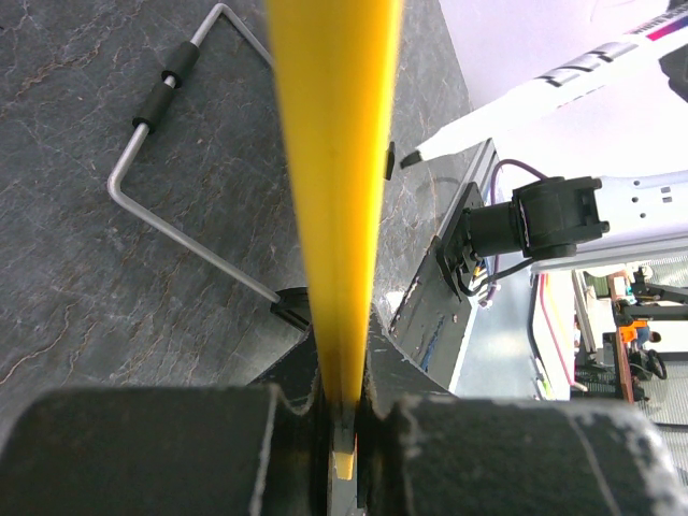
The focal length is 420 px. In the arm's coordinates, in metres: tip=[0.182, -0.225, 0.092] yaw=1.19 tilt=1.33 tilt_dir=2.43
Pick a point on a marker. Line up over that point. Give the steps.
Marker: pixel (560, 86)
Spot straight below the gripper: (192, 335)
Gap right in the picture ~ -0.010 m, ignoring height (the point only appears right of the landing spot because of the viewpoint)
Gap up in the picture ~ 0.050 m
Picture right, in the arm's axes = (cos(yaw), sin(yaw)) = (cos(1.19), sin(1.19)) = (0.372, 0.928)
Picture up, in the arm's axes = (-sin(yaw), cos(yaw)) = (-0.928, 0.372)
Move = gap right * picture right + gap up * picture up = -0.010 * (0.372, 0.928) + 0.050 * (-0.928, 0.372) = (-0.050, 0.009) m
New position = tip + move = (0.182, -0.225) + (-0.050, 0.009) = (0.132, -0.216) m
Distance to move = sqrt((-0.050)**2 + 0.009**2) = 0.051 m
Lined up before moving (within 0.02 m)? 0.051 >= 0.02, so no
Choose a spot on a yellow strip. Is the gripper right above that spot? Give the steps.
Yellow strip: pixel (333, 45)
Spot straight below the gripper: (192, 335)
Gap right in the picture ~ -0.095 m, ignoring height (the point only appears right of the landing spot because of the viewpoint)
Gap up in the picture ~ 0.002 m
Picture right, in the arm's axes = (cos(yaw), sin(yaw)) = (cos(1.19), sin(1.19)) = (0.372, 0.928)
Picture up, in the arm's axes = (-sin(yaw), cos(yaw)) = (-0.928, 0.372)
Move = gap right * picture right + gap up * picture up = -0.095 * (0.372, 0.928) + 0.002 * (-0.928, 0.372) = (-0.037, -0.087) m
New position = tip + move = (0.182, -0.225) + (-0.037, -0.087) = (0.145, -0.312) m
Distance to move = sqrt((-0.037)**2 + (-0.087)**2) = 0.095 m
Lined up (within 0.02 m)? 0.095 >= 0.02, so no
